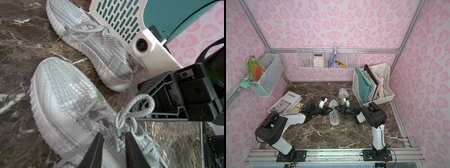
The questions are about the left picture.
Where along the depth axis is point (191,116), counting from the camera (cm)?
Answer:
The depth is 11.6 cm.
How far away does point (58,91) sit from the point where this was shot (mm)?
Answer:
Approximately 130 mm.
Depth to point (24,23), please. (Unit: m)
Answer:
Estimated at 0.180 m.
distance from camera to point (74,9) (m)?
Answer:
Looks like 0.214 m.
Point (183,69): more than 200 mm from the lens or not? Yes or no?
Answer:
No
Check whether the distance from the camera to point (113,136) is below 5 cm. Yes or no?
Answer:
No
